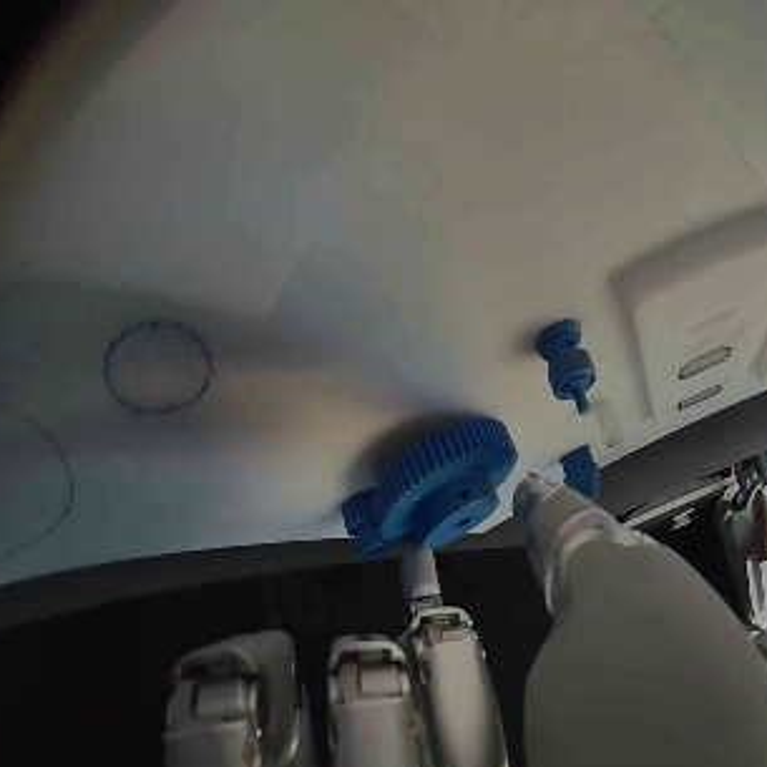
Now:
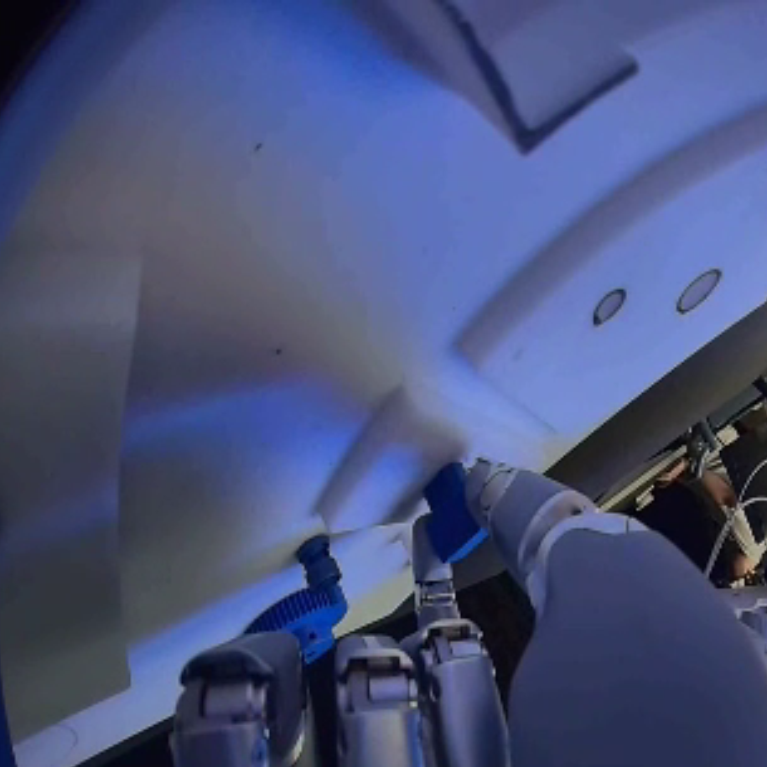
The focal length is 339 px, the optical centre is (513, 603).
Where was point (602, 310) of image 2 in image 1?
out of view
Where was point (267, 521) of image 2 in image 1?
[595, 233]
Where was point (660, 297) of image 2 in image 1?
out of view
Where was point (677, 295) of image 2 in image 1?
out of view
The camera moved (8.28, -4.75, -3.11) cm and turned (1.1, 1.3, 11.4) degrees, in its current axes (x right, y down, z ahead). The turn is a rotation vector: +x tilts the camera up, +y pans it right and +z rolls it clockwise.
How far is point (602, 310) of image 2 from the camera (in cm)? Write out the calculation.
Same point in image 1: out of view, so can't triangulate
Depth by eye ≈ 8.9 cm
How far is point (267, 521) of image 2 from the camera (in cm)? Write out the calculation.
Same point in image 1: (595, 233)
Lens distortion: too large to triangulate
Depth by eye ≈ 9.1 cm
